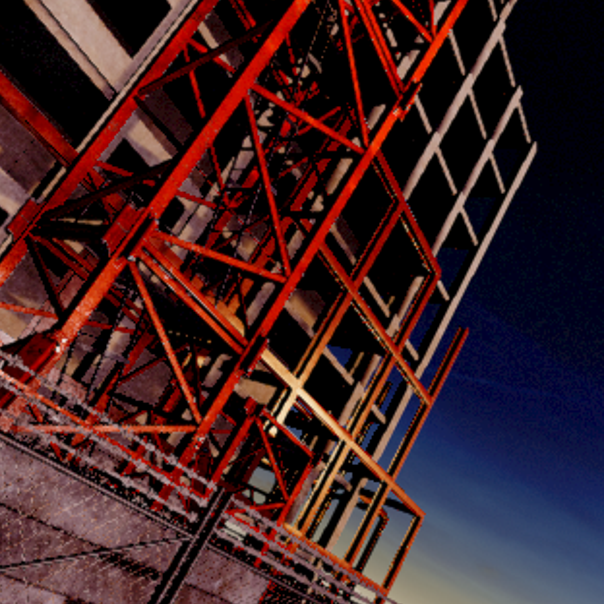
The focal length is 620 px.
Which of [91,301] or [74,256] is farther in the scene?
[74,256]

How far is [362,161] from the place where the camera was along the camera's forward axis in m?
10.0

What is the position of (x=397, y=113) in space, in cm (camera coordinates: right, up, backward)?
(156, 292, -1054)

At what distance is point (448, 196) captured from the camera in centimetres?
3420

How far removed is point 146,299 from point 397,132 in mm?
27058

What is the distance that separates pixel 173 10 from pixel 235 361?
1519 centimetres

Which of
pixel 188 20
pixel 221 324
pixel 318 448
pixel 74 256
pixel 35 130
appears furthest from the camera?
pixel 318 448

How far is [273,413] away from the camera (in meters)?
20.0

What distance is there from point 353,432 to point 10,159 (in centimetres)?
1456

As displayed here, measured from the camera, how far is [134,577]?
19.5ft

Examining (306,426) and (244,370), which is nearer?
(244,370)

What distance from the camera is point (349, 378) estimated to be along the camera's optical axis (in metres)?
29.1

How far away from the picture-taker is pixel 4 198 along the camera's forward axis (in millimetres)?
17122

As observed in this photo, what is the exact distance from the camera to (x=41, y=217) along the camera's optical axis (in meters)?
8.84

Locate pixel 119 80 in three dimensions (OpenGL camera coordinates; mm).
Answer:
(-5140, 6063, -19214)

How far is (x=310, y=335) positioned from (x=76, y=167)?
59.8ft

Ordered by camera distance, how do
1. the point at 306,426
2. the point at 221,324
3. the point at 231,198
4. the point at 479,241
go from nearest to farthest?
1. the point at 221,324
2. the point at 231,198
3. the point at 306,426
4. the point at 479,241

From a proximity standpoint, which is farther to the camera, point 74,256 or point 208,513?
point 74,256

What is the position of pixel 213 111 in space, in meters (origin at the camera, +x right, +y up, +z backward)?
(-1.03, 2.18, -7.93)

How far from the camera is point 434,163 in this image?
32.8 metres

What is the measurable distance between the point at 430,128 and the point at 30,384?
28.0 meters

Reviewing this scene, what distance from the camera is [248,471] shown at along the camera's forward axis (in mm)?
18924

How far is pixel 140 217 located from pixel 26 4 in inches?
514
